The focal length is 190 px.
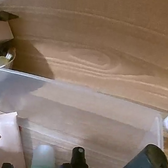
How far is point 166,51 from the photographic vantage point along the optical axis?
284mm

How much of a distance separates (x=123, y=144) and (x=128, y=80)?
0.125 meters

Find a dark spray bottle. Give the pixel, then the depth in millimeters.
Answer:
[79, 162], 177 millimeters

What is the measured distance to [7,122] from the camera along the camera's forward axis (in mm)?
221

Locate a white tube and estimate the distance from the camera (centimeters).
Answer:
(9, 140), 19.8 centimeters

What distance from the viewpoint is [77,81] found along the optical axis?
343mm

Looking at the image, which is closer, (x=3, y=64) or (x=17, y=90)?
(x=17, y=90)

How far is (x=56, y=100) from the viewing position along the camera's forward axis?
22.2cm

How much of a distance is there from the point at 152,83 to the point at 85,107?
156 millimetres

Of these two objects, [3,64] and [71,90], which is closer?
[71,90]

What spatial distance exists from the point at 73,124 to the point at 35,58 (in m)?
0.157

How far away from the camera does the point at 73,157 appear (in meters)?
0.185

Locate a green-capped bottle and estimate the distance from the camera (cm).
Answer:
[44,158], 18.9 cm

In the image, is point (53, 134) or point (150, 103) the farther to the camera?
point (150, 103)

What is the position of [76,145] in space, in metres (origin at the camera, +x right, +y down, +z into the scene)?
(-0.008, 0.078, 0.234)

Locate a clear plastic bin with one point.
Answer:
(159, 133)

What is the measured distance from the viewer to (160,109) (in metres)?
0.333

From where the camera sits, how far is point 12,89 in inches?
9.00

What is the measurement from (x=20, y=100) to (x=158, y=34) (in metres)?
0.226

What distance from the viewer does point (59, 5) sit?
283mm

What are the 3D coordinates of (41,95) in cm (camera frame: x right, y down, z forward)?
(-5.0, 1.3, 22.2)
